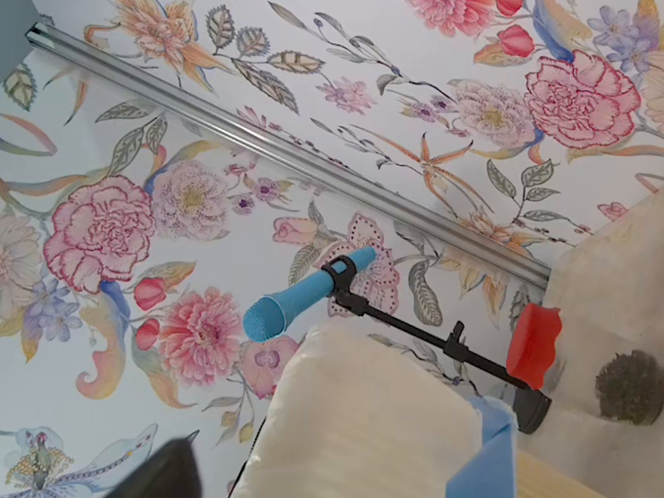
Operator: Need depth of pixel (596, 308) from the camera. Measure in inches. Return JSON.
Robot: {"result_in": 27.8}
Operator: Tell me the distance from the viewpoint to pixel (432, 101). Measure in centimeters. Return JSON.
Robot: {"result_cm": 71.3}
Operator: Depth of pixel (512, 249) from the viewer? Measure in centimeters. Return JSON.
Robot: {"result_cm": 97.9}
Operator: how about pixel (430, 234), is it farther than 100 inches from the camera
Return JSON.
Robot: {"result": false}
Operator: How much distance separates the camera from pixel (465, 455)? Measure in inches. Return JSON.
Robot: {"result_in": 9.4}
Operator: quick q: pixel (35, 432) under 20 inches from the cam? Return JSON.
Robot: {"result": false}
